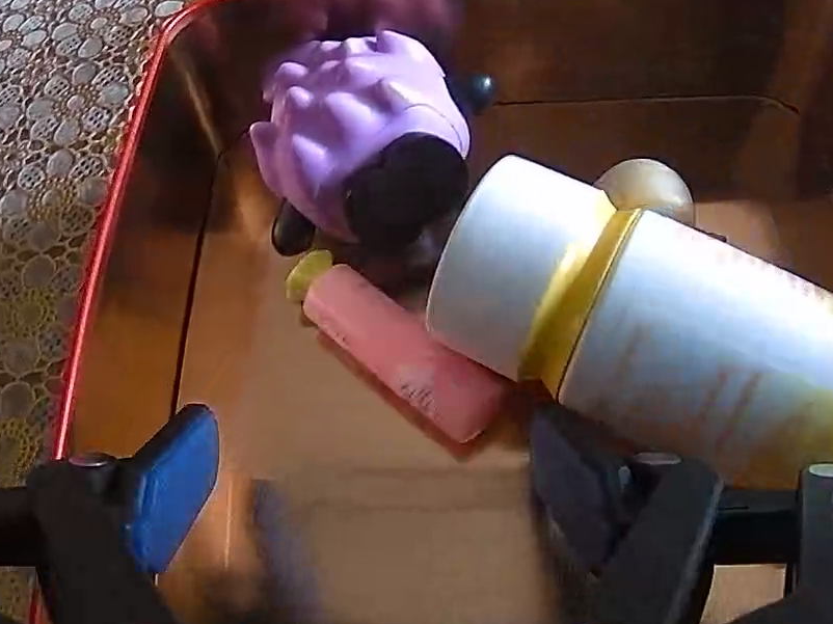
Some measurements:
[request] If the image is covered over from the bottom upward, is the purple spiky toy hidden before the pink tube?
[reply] no
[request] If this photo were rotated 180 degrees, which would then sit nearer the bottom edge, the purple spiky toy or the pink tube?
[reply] the purple spiky toy
